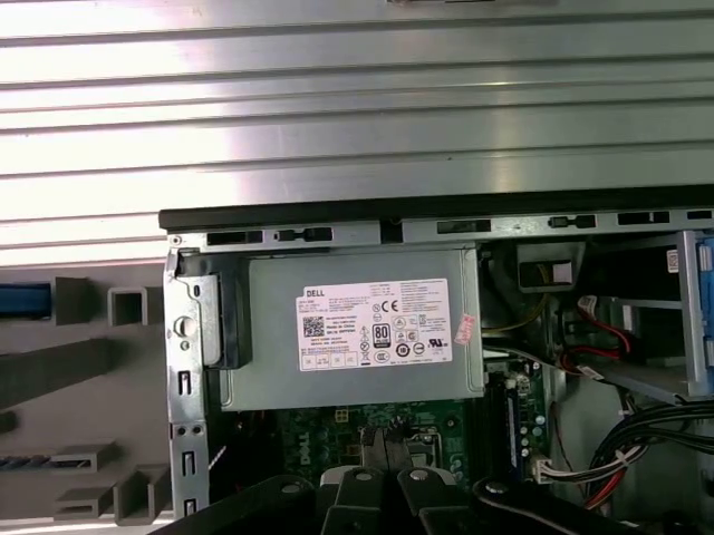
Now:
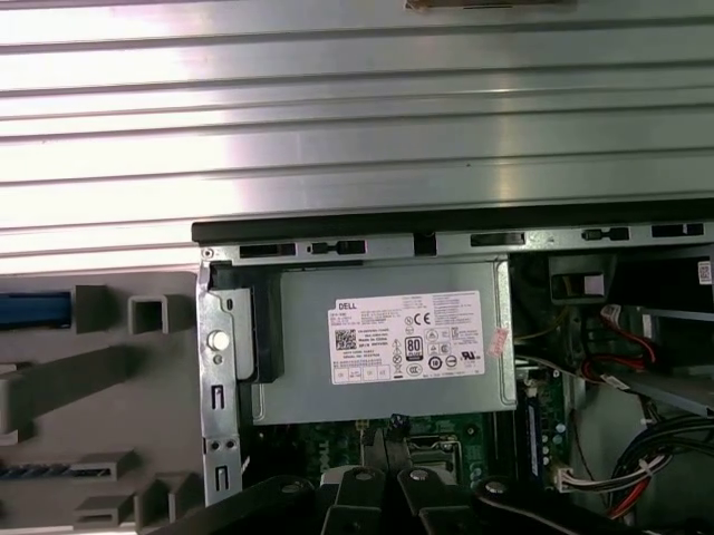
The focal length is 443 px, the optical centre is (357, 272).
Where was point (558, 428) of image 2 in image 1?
[538, 420]
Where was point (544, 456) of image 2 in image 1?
[524, 448]
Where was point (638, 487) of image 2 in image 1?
[615, 477]
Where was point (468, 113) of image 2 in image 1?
[449, 106]
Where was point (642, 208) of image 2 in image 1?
[609, 196]
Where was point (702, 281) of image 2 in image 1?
[670, 269]
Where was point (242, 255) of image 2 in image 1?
[210, 243]
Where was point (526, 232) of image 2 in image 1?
[492, 219]
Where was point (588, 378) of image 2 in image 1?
[567, 370]
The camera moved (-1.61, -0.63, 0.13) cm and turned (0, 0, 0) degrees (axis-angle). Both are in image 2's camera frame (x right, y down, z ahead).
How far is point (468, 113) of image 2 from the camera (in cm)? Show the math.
Match in image 1: (449, 106)
Lens distortion: small
Corrected for the turn = (449, 106) rotated by (0, 0, 0) degrees = (449, 106)
Parallax in x = 449 - 468 = -19 px
Pixels from centre = 449 - 357 = 92 px
Depth = (focal length * move right - pixels from centre * move ahead) / parallax = (443 * (-1.61) - 92 * 0.13) / (-19) = (-713.23 - 11.96) / (-19) = -725.19 / (-19) = 38.2 cm
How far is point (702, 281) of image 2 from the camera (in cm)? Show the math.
Match in image 1: (670, 269)
Lens distortion: small
Corrected for the turn = (670, 269) rotated by (0, 0, 0) degrees = (670, 269)
Parallax in x = 670 - 702 = -32 px
Pixels from centre = 670 - 357 = 313 px
Depth = (focal length * move right - pixels from centre * move ahead) / parallax = (443 * (-1.61) - 313 * 0.13) / (-32) = (-713.23 - 40.69) / (-32) = -753.92 / (-32) = 23.6 cm
